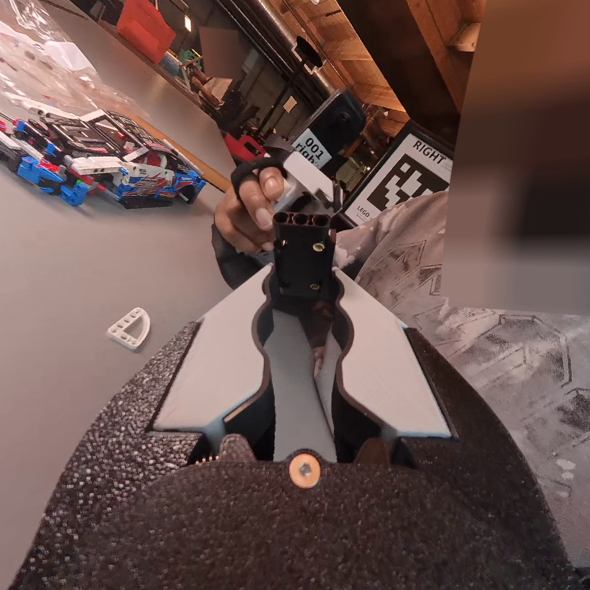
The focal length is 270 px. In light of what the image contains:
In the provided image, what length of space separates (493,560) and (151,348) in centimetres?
23.2

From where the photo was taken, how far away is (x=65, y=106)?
1.184 feet

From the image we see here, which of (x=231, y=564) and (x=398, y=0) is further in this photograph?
(x=398, y=0)

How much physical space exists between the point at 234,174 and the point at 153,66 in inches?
103.63

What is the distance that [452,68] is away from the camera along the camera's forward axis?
11.666 feet

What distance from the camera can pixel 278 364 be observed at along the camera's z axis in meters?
0.31

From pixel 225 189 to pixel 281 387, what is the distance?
55.9 cm

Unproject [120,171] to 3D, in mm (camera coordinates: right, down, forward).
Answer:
(-201, -142, 320)

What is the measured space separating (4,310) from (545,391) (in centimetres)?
37.4

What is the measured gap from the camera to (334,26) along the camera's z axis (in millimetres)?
4774

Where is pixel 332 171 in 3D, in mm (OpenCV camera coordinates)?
(411, -1366, 2999)

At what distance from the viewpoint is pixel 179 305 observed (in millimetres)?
280

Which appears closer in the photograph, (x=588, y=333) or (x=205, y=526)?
(x=205, y=526)

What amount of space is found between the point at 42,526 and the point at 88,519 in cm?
9.3

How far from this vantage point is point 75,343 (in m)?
0.19

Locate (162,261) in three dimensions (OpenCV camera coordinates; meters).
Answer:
(-0.152, -0.038, 0.315)

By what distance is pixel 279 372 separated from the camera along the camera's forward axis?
303 mm

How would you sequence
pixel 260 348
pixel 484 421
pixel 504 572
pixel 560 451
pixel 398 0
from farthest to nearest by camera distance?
1. pixel 398 0
2. pixel 560 451
3. pixel 260 348
4. pixel 484 421
5. pixel 504 572

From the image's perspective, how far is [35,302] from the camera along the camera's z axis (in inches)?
7.42

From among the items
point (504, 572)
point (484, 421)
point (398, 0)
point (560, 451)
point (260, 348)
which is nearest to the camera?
point (504, 572)

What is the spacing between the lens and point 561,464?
0.18 m

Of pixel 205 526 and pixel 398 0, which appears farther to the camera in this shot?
pixel 398 0

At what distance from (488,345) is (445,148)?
0.63m
